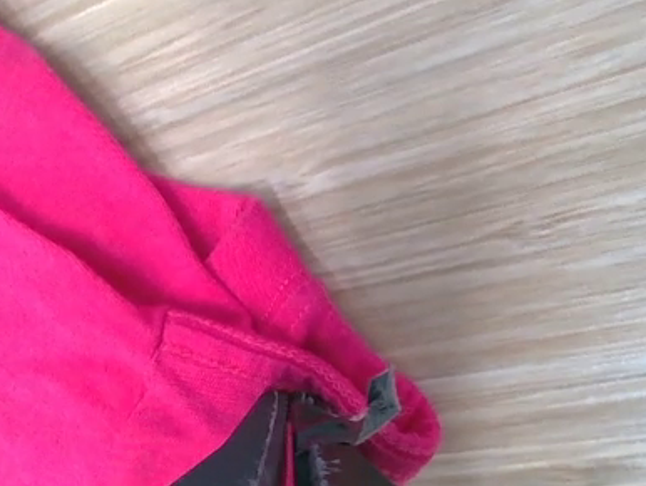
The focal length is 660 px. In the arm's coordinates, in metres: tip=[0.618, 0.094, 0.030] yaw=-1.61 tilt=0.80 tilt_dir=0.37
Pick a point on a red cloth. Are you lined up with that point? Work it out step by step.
Red cloth: at (5, 314)
Spot straight below the gripper: (288, 410)
Gap right in the picture ≈ -0.078 m
Gap up in the picture ≈ 0.018 m
Picture right, in the arm's axes = (cos(yaw), sin(yaw)) = (cos(-1.61), sin(-1.61)) = (-0.039, -0.999)
Picture up, in the arm's axes = (-sin(yaw), cos(yaw)) = (0.999, -0.039)
Move = gap right × picture right + gap up × picture up = -0.078 × (-0.039, -0.999) + 0.018 × (0.999, -0.039) = (0.021, 0.077) m
Goal = tip + move = (0.618, 0.094) + (0.021, 0.077) = (0.639, 0.171) m
Length of the move = √(0.021² + 0.077²) = 0.080 m
Lined up (within 0.02 m)? 0.080 ≥ 0.02, so no
